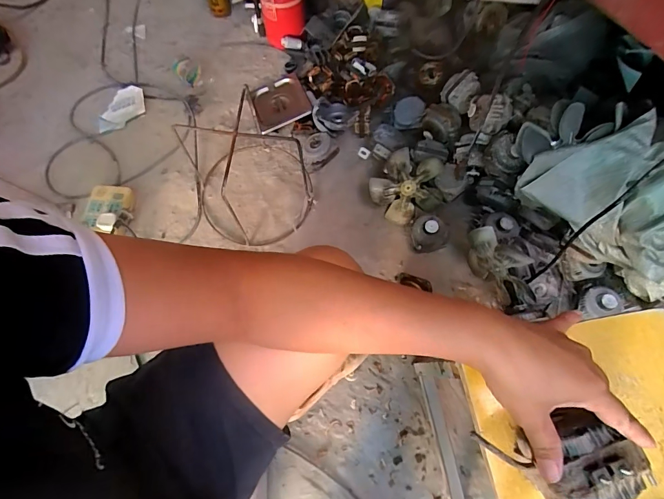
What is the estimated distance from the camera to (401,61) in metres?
0.984

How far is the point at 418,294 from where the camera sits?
0.976 ft

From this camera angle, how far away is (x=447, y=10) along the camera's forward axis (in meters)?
1.077

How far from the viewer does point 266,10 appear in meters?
1.033

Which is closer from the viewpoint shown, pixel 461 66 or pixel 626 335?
pixel 626 335

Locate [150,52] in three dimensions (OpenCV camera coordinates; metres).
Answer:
(-0.531, -0.574, 1.080)

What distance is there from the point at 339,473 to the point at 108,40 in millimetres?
1296

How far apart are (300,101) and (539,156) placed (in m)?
0.622

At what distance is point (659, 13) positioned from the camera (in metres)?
0.382

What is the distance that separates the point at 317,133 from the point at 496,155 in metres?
0.440

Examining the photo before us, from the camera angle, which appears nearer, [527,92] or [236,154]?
[527,92]

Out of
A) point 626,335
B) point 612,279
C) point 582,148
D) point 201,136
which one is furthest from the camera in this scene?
point 201,136

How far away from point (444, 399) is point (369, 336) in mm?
607

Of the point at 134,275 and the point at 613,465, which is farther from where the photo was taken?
the point at 613,465

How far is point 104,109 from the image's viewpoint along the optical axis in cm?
102.2

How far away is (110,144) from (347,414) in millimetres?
906

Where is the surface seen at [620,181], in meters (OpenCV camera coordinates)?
(0.516, -0.121, 0.662)

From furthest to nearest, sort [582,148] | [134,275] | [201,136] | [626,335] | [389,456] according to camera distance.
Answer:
[201,136] > [389,456] > [582,148] > [626,335] > [134,275]

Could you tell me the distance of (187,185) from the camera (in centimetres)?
94.2

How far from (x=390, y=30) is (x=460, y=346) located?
1053 millimetres

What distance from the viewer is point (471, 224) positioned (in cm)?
90.8

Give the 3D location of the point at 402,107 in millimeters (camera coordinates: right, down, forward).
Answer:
(185, -371, 968)

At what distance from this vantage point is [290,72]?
1086mm
